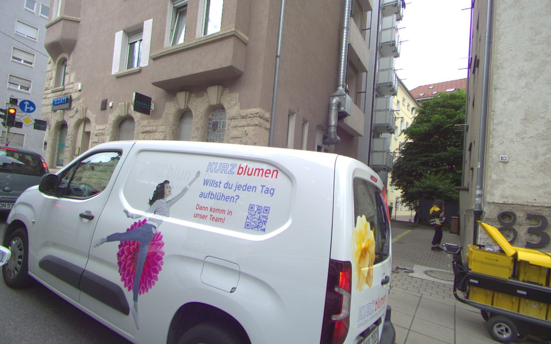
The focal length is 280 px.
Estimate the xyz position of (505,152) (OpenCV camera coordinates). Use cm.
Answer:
(388, -44, 479)

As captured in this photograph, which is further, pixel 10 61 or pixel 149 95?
pixel 10 61

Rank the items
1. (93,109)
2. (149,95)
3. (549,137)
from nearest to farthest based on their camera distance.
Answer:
(549,137) < (149,95) < (93,109)

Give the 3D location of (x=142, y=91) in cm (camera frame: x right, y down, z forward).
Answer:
(-509, -321, 1071)

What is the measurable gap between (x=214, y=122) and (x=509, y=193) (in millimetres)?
7284

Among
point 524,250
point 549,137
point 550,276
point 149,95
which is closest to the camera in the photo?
point 550,276

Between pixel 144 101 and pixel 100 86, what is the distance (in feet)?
13.5

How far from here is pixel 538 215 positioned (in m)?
4.45

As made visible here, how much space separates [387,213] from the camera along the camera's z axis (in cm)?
211

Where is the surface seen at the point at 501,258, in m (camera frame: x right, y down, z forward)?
(2.95, 1.00, 3.72)

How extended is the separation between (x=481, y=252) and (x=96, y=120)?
46.2 ft

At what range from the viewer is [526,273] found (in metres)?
3.65

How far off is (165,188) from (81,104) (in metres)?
14.1

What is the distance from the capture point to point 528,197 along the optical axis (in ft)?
15.1

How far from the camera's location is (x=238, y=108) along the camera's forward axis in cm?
802

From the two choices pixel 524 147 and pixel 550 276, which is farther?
pixel 524 147

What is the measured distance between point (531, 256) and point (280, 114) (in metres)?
6.45

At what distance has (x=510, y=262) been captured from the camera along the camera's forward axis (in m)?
3.69

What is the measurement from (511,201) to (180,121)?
9158mm

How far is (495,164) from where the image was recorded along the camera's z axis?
15.9 feet

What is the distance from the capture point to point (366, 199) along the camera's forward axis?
6.00 feet

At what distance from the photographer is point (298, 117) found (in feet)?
31.0

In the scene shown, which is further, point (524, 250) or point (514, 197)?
point (514, 197)
